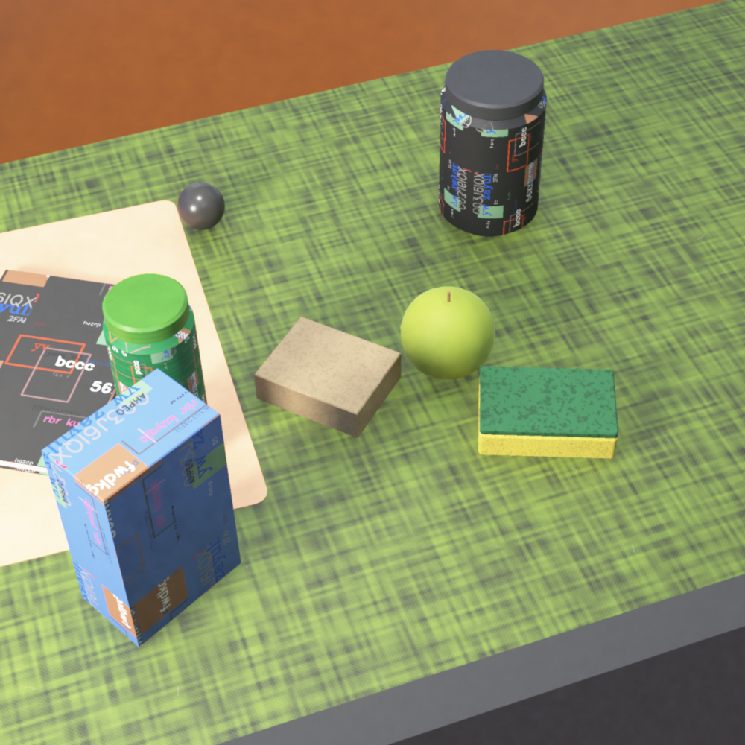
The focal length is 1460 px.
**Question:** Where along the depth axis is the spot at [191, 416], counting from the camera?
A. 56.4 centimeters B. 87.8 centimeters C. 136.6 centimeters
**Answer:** B

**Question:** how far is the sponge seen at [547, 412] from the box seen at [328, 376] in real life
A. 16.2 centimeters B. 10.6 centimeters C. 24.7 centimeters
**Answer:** A

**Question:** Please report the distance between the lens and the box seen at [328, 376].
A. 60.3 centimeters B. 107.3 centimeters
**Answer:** B

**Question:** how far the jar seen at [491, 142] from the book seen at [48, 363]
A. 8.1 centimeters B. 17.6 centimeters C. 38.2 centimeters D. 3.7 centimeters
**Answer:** C

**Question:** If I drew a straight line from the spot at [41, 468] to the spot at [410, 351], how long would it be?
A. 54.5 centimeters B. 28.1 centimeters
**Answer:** B

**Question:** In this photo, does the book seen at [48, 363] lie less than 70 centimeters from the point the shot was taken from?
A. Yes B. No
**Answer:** B

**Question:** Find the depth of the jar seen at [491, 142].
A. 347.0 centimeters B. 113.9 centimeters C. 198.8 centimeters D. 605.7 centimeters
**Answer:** B

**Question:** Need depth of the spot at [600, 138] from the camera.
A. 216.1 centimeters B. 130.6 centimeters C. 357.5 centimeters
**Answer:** B

